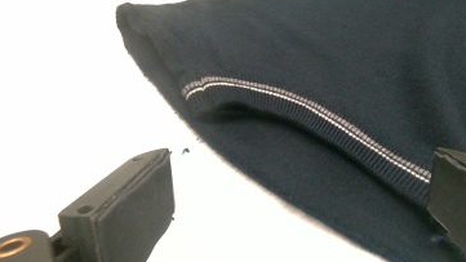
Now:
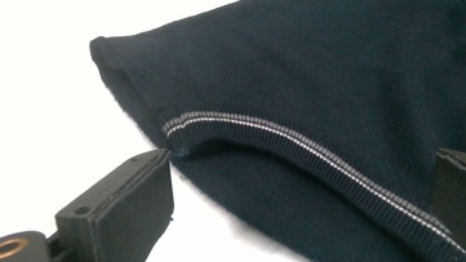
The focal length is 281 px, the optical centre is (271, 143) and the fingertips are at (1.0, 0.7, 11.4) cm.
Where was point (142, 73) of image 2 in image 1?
[166, 37]
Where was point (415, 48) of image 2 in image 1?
[438, 35]
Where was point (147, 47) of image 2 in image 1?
[172, 15]
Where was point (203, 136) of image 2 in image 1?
[222, 99]
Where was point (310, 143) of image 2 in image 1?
[329, 114]
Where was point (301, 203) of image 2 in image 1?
[318, 170]
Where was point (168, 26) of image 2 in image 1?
[192, 1]
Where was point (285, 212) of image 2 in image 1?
[302, 177]
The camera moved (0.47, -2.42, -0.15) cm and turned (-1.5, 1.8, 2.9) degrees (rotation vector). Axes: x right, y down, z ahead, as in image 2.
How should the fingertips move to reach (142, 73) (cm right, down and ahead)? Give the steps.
In image 1: (166, 37)
Lens distortion: small
Corrected for the turn = (166, 37) rotated by (1.5, -1.8, -2.9) degrees = (149, 33)
Parallax in y = 33 - 73 = -40 px
Pixels from centre = 33 - 143 = -110 px
Depth = (focal length × move down - pixels from centre × move ahead) / parallax = (281 × (-2.42) - (-110) × (-0.15)) / (-40) = (-680.02 - 16.5) / (-40) = -696.52 / (-40) = 17.4 cm
Right of the camera = (x - centre x) × depth / focal length = (142 - 271) × 17.4 / 281 = -8.0 cm
Down from the camera = (y - centre y) × depth / focal length = (73 - 143) × 17.4 / 281 = -4.3 cm
From the fingertips = (right, down, depth) - fingertips = (-8.0, -4.3, 17.4) - (1.0, 0.7, 11.4) = (-9.0, -5.0, 6.0) cm
Between the fingers? no
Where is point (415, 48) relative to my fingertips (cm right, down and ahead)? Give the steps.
In image 1: (438, 35)
Lens distortion: small
Corrected for the turn = (438, 35) rotated by (1.5, -1.8, -2.9) degrees = (422, 20)
Parallax in y = 20 - 48 = -28 px
Pixels from centre = 20 - 143 = -123 px
Depth = (focal length × move down - pixels from centre × move ahead) / parallax = (281 × (-2.42) - (-123) × (-0.15)) / (-28) = (-680.02 - 18.45) / (-28) = -698.47 / (-28) = 24.9 cm
Right of the camera = (x - centre x) × depth / focal length = (415 - 271) × 24.9 / 281 = 12.8 cm
Down from the camera = (y - centre y) × depth / focal length = (48 - 143) × 24.9 / 281 = -8.4 cm
From the fingertips = (right, down, depth) - fingertips = (12.8, -8.4, 24.9) - (1.0, 0.7, 11.4) = (11.8, -9.1, 13.5) cm
Between the fingers? no
